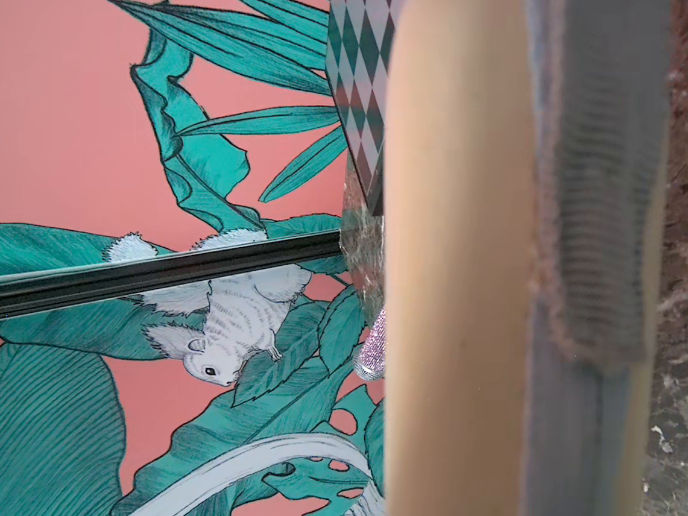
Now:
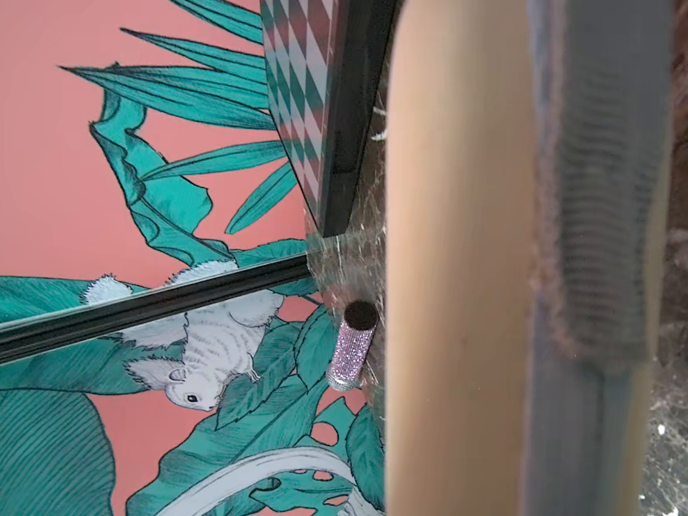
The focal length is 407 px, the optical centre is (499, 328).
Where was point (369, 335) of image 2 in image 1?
hidden
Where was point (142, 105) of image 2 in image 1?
[188, 51]
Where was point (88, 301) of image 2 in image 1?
[111, 258]
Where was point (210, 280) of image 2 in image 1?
[238, 248]
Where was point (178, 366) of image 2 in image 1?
[197, 336]
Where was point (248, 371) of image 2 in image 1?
[269, 348]
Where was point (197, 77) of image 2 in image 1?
[251, 26]
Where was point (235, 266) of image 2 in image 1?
[264, 237]
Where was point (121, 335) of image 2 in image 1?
[142, 297]
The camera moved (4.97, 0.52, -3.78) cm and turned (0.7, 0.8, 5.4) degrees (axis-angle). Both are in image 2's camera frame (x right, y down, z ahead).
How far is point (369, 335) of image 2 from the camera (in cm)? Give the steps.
Match in image 1: hidden, so can't triangulate
Depth ~ 45.7 cm
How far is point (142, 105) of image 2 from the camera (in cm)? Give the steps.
Match in image 1: (188, 51)
Lens distortion: small, but non-square pixels can throw off triangulation
Depth ~ 42.0 cm
